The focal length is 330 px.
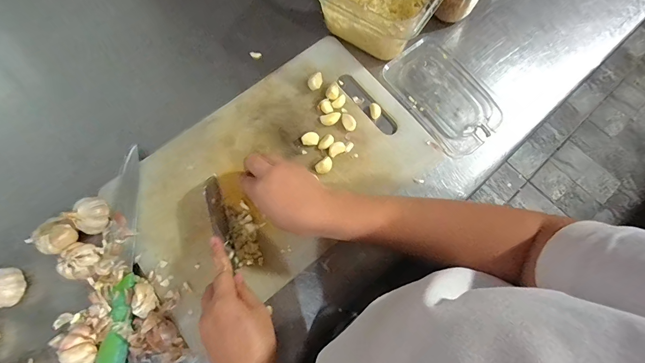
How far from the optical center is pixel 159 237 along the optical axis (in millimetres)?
418

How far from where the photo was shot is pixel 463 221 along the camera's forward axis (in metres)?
0.32

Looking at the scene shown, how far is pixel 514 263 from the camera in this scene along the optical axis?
0.30m

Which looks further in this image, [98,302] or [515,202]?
[515,202]

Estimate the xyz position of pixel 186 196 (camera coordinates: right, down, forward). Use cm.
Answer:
(-17.9, 1.9, 43.4)

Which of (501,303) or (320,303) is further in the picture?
(320,303)

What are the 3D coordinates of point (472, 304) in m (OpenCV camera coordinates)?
(0.094, 0.077, 0.204)

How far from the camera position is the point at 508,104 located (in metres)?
0.74

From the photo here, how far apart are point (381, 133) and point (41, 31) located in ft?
1.89

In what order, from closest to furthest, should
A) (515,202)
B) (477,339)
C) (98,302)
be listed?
1. (477,339)
2. (98,302)
3. (515,202)

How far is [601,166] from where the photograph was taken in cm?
138.9

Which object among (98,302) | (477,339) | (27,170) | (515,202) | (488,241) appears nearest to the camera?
(477,339)

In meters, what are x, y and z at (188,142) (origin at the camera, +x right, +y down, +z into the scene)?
(-0.182, -0.053, 0.446)

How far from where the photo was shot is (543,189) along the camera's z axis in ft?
4.49

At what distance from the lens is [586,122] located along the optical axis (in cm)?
144.4

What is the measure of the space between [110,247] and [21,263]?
11.3 centimetres

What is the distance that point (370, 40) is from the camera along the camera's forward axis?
17.73 inches

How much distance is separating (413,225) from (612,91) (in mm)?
1737

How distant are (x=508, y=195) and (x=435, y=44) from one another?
3.601ft

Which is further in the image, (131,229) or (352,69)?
(352,69)

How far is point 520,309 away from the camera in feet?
0.62

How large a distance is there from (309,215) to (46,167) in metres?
0.41

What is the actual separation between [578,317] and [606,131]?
1726 millimetres
